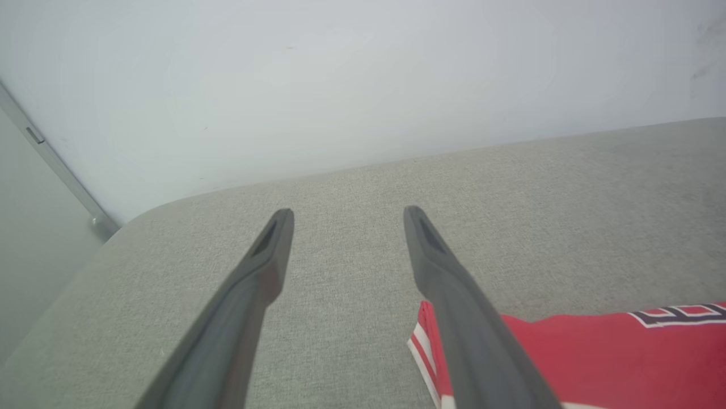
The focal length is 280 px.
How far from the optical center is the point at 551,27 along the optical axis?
0.49m

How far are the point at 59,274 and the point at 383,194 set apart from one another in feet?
2.42

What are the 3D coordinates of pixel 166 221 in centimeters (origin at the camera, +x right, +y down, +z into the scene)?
(-28.6, 3.8, 39.7)

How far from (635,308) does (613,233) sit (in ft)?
0.27

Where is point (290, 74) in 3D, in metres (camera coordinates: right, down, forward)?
(-0.135, -0.229, 0.520)

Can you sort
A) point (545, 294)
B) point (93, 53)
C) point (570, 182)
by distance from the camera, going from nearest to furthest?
1. point (545, 294)
2. point (570, 182)
3. point (93, 53)

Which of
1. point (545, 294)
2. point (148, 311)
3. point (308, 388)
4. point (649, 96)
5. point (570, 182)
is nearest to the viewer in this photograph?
point (308, 388)

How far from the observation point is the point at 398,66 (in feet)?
1.70

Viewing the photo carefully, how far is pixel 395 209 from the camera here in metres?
0.33

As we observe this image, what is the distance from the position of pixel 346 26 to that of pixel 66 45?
0.52m

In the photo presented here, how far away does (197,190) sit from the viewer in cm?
66.3

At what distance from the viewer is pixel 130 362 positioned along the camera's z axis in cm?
21.9

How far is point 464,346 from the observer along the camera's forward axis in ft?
0.19

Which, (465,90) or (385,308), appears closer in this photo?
(385,308)

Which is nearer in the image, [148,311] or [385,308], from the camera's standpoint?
[385,308]

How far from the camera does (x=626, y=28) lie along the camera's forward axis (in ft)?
1.62

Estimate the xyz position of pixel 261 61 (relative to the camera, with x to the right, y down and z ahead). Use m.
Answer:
(-0.186, -0.247, 0.505)

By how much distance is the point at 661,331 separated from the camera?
0.17 metres

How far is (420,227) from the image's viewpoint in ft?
0.30

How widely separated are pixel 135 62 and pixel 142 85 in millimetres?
43

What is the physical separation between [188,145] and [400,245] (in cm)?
55.0

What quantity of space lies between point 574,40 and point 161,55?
2.534ft

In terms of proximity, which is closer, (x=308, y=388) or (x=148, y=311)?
(x=308, y=388)
